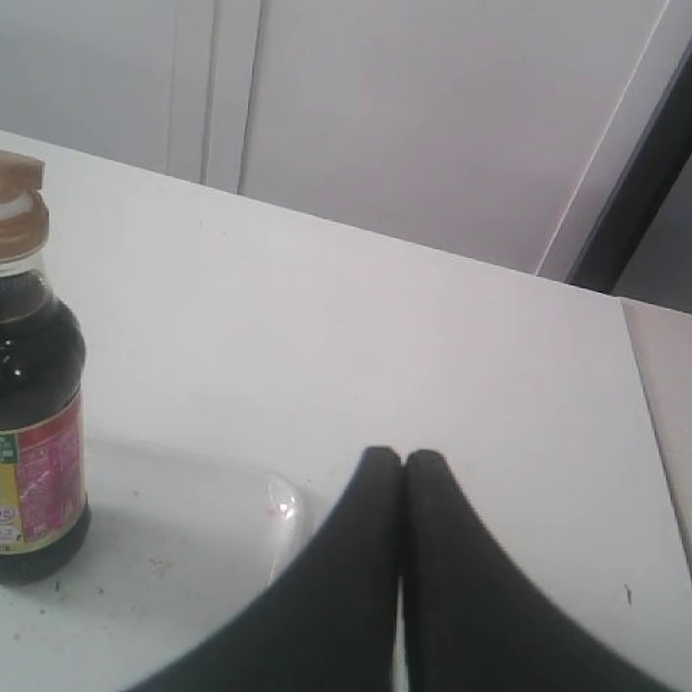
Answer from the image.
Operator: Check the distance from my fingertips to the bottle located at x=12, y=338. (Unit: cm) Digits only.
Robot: 24.0
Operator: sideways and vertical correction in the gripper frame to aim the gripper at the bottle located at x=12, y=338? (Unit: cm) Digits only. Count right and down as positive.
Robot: (-15.9, 4.1)
